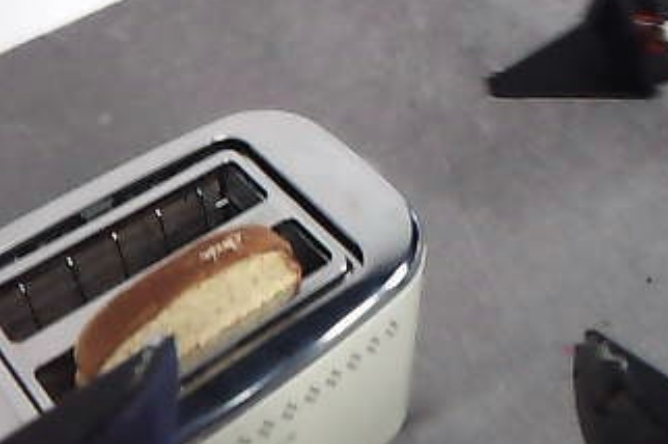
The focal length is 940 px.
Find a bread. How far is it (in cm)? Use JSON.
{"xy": [191, 301], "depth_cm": 39.4}
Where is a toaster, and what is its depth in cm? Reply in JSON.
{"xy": [301, 384], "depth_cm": 42.9}
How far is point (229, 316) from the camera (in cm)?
41.7
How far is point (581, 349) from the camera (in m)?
0.135
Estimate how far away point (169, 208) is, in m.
0.495
